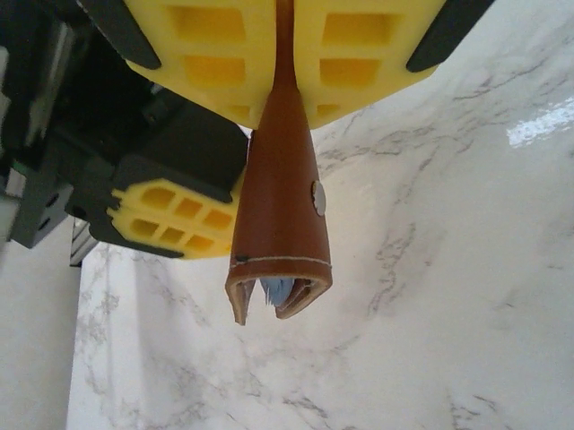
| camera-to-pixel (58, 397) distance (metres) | 0.534 |
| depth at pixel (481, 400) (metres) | 0.115 |
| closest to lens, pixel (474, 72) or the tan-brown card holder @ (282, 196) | tan-brown card holder @ (282, 196) |
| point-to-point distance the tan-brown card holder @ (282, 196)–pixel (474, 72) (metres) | 0.117 |
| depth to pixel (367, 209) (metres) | 0.162 |
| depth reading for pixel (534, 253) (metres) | 0.111 |
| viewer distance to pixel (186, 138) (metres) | 0.124 |
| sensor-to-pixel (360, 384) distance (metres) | 0.150 |
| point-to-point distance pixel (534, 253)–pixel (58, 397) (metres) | 0.660 |
